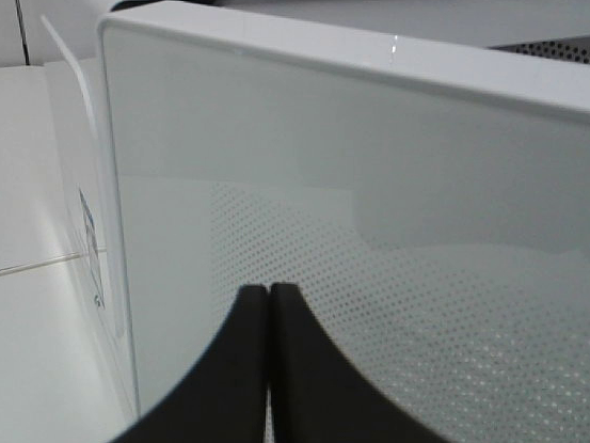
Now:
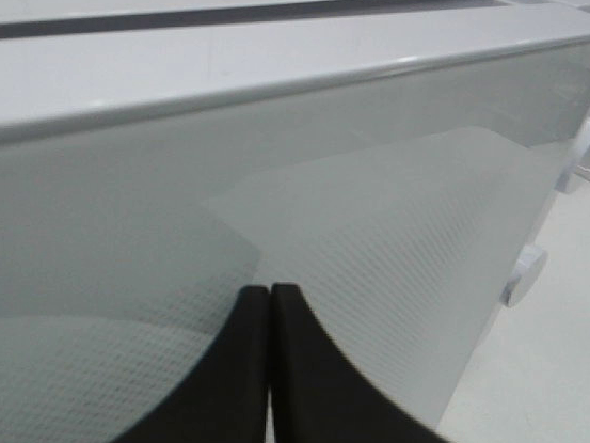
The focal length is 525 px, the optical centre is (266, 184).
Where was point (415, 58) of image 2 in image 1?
out of view
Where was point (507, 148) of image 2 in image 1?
out of view
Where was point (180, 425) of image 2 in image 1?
on the gripper
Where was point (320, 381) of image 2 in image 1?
on the gripper
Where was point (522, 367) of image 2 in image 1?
out of view
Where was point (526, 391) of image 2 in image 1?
out of view
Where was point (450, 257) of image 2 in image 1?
out of view
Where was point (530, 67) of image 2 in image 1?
out of view
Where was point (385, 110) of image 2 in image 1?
out of view
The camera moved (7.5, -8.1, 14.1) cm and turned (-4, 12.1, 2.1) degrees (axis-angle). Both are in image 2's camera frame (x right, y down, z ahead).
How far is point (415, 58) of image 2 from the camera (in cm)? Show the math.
Match in image 1: out of view, so can't triangulate
Depth by eye: about 12.0 cm
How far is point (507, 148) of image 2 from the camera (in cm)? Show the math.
Match in image 1: out of view, so can't triangulate
Depth by eye: about 16.8 cm
